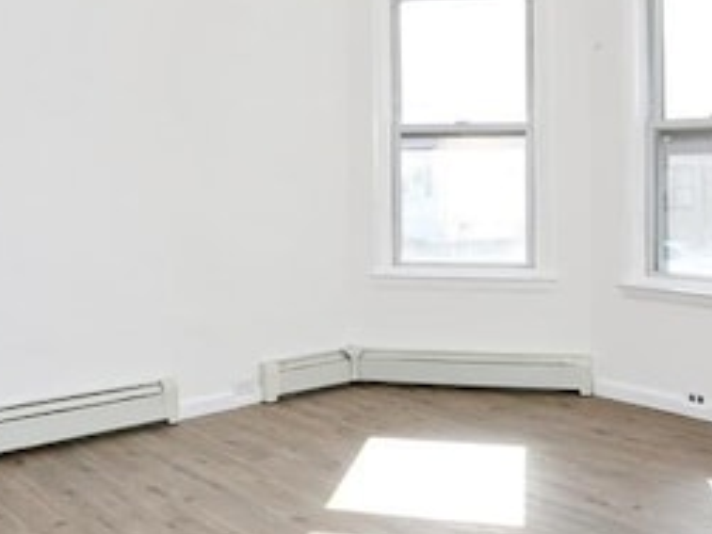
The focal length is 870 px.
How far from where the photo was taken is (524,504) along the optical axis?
3241 millimetres

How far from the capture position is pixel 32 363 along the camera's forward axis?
3.97 metres

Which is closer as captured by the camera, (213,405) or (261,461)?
(261,461)

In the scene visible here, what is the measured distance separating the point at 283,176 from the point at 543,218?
1.45m

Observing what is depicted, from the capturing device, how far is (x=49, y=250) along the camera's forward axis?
3.99m

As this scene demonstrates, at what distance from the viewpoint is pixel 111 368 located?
13.8ft

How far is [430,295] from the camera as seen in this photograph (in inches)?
197

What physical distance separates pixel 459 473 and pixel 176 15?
259 centimetres

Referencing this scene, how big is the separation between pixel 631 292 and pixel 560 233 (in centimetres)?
49

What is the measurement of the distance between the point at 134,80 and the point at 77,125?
1.21 feet

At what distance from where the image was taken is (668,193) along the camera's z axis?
4.53 m

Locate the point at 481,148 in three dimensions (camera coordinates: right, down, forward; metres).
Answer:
(0.72, -0.69, 4.96)

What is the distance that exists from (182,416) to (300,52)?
2.06 metres

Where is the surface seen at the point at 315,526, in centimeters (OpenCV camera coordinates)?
(-14, 88, 307)

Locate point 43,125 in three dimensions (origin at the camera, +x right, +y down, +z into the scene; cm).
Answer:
(-142, -65, 393)

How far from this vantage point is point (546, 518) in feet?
10.2

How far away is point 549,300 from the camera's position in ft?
15.8

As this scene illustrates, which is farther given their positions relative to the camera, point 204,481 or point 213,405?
point 213,405

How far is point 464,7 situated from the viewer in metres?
4.91

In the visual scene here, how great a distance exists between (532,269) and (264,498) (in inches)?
86.5

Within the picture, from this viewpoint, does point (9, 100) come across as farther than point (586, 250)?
No
